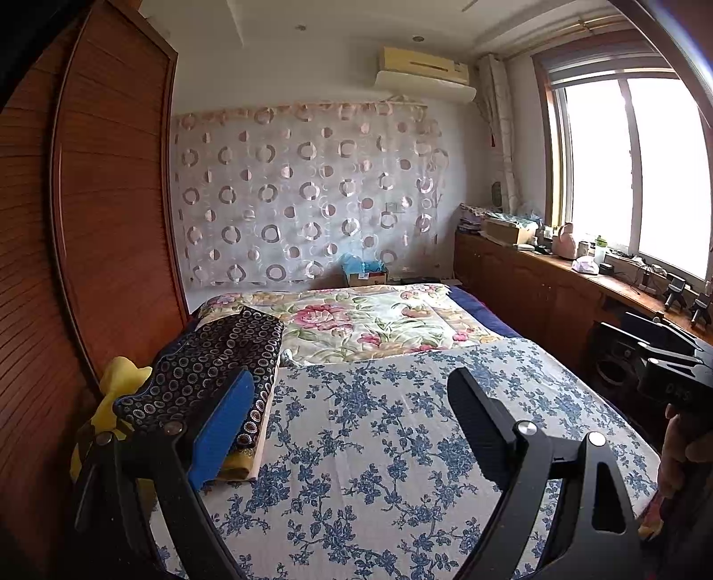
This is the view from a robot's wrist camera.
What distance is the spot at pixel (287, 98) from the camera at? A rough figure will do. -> About 5 feet from the camera.
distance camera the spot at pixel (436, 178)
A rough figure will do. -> Depth: 6 feet.
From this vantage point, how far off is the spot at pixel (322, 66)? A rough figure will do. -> 5 feet or so.
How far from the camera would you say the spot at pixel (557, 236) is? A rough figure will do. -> I'd estimate 5 feet.
